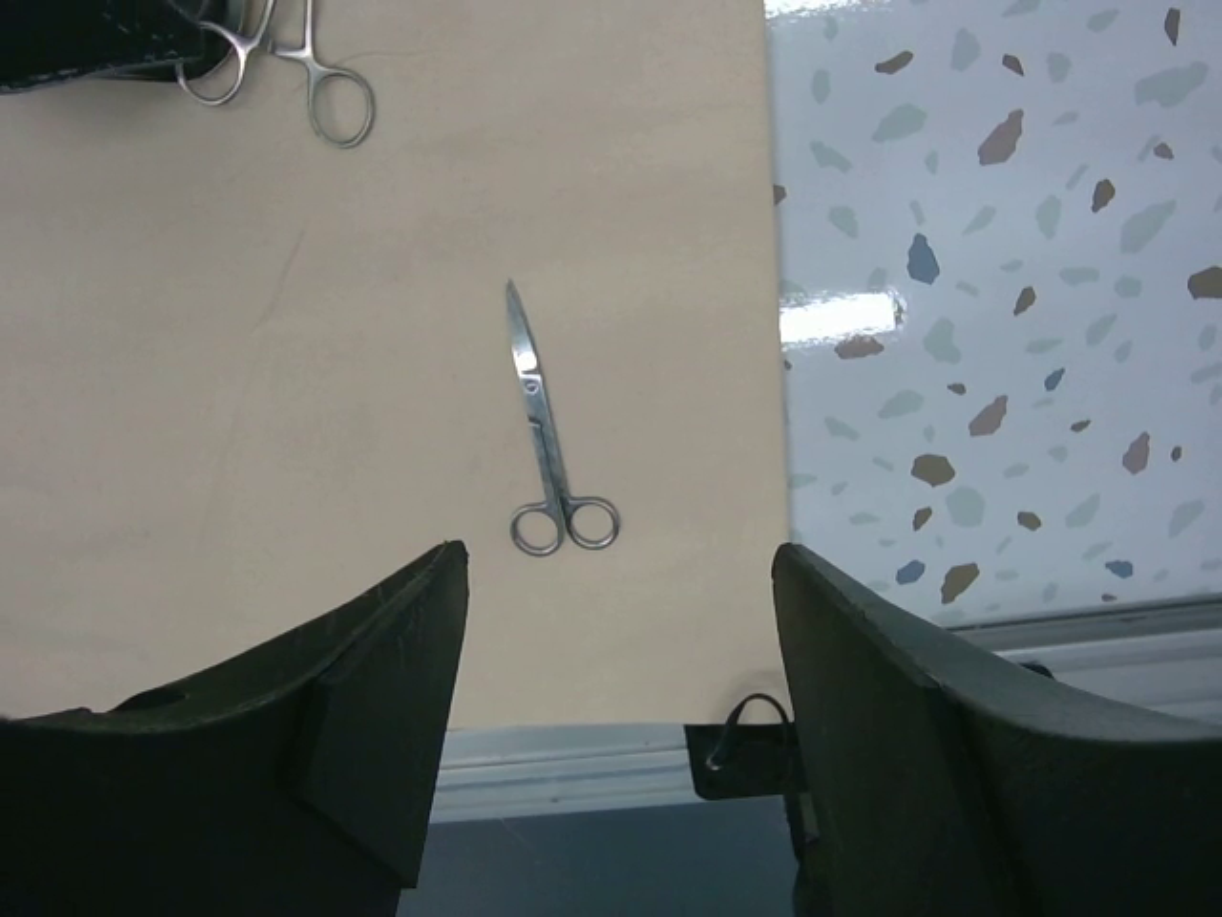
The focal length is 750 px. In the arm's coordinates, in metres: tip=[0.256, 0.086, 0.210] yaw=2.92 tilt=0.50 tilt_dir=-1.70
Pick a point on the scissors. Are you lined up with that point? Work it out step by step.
Scissors: at (545, 440)
Where the gripper would land: (646, 344)
Error right in the image ≈ -0.047 m
Error up in the image ≈ -0.046 m
Image right, in the arm's axes = (cos(yaw), sin(yaw)) = (cos(2.92), sin(2.92)) = (-0.976, 0.220)
Image up, in the arm's axes = (-sin(yaw), cos(yaw)) = (-0.220, -0.976)
Move = error right × image right + error up × image up = -0.047 × (-0.976, 0.220) + (-0.046) × (-0.220, -0.976) = (0.056, 0.035) m
Target = tip + move = (0.256, 0.086) + (0.056, 0.035) = (0.312, 0.121) m
Length of the move = √(0.056² + 0.035²) = 0.066 m
Lined up (within 0.02 m)? 0.066 ≥ 0.02, so no
